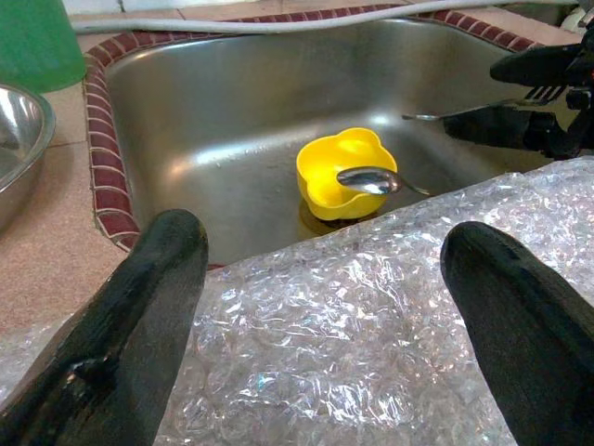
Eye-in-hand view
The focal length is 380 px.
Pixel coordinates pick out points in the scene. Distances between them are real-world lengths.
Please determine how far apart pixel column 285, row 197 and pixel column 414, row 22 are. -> around 26.7 centimeters
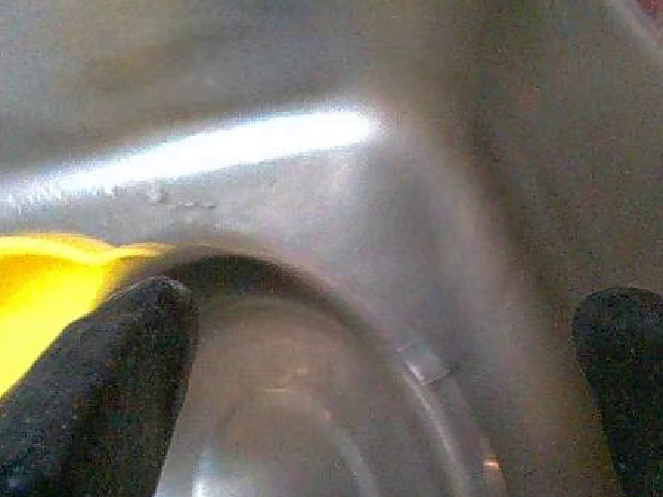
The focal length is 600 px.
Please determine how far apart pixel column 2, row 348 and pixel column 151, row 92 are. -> around 13.8 centimeters
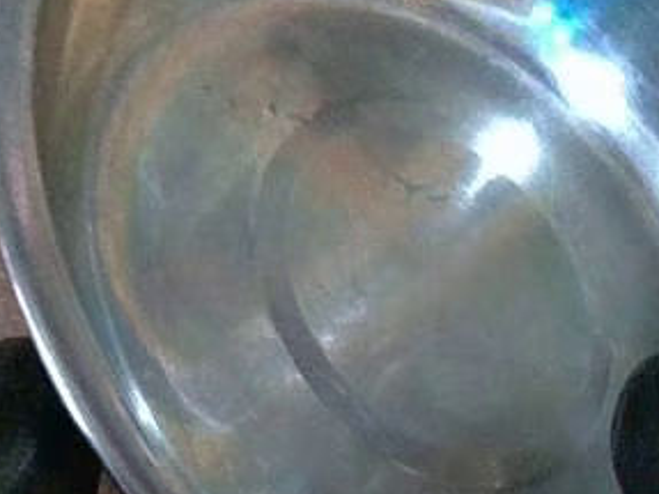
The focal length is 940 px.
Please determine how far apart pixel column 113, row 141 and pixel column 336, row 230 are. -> around 3.8 centimeters
